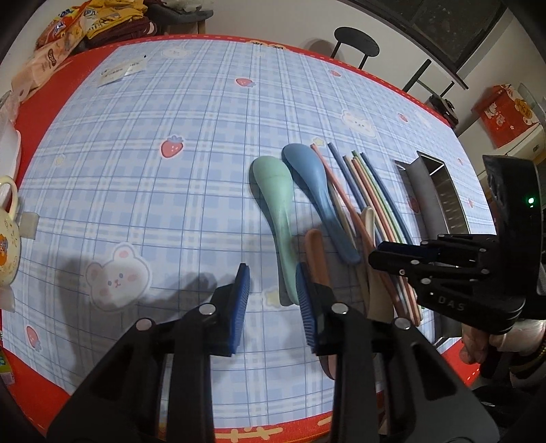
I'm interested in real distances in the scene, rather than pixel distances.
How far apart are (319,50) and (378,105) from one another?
93.6cm

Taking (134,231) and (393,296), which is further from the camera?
(393,296)

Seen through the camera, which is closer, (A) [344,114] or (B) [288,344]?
(B) [288,344]

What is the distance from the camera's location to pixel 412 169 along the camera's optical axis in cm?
26.9

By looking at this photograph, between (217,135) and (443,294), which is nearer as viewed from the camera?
(443,294)

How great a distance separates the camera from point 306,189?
0.705 feet

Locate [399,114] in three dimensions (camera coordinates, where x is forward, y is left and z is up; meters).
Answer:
(0.373, -0.288, 0.238)

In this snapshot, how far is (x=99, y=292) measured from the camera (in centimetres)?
12.4

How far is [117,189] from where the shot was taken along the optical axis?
6.36 inches

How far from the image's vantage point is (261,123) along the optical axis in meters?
0.237

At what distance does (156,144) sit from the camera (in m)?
0.190

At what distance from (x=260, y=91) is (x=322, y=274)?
255 mm

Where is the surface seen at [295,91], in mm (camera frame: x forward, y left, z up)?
(285, -34, 199)

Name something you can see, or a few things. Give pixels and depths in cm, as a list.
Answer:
- plaid-covered worktop (170, 204): 17.2 cm

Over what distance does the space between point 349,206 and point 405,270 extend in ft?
0.308

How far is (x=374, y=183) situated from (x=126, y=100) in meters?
0.353

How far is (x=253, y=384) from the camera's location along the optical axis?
0.132 m

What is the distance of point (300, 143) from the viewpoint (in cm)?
23.9
